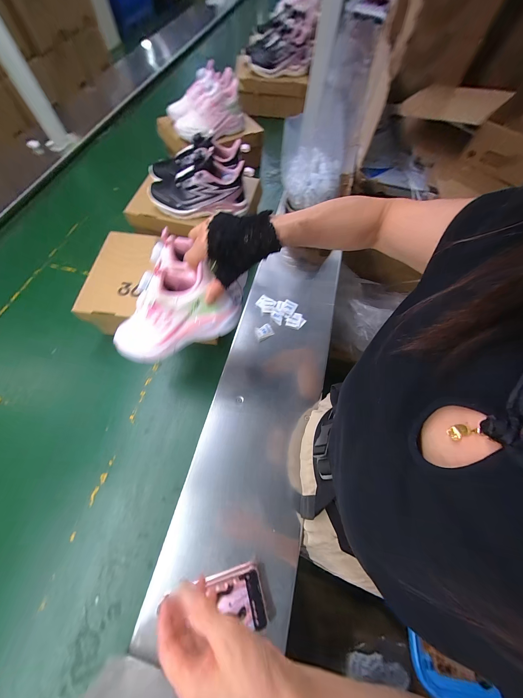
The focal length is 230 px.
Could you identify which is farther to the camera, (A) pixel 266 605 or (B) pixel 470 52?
(B) pixel 470 52

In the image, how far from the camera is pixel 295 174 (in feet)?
1.879

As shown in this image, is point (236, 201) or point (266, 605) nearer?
point (266, 605)

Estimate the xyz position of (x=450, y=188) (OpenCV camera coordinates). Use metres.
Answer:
(0.714, -0.605, 0.866)

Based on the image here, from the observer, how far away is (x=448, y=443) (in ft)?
0.524

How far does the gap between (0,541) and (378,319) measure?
1.050 metres

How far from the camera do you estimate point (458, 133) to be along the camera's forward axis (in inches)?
34.39

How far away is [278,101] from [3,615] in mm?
1785

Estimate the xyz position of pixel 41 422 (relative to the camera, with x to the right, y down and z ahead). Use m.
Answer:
(-0.499, 0.167, 0.521)

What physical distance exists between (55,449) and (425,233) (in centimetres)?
77.4

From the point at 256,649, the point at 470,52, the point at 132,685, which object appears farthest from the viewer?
the point at 470,52

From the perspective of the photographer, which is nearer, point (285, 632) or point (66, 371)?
point (285, 632)

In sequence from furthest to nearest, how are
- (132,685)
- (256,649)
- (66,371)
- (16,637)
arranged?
(66,371) > (16,637) > (132,685) > (256,649)

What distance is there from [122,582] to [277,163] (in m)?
1.312

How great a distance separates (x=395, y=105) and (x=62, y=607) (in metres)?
1.917

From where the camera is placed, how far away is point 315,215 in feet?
1.019

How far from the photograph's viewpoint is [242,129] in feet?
2.658

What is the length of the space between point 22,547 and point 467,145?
5.482ft

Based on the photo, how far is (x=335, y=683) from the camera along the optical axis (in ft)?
0.695

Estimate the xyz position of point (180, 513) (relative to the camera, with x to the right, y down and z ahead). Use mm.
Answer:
(-145, 296, 414)

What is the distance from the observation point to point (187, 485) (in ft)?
1.417

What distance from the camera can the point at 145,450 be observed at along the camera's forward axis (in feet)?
1.594

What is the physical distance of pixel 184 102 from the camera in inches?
29.64
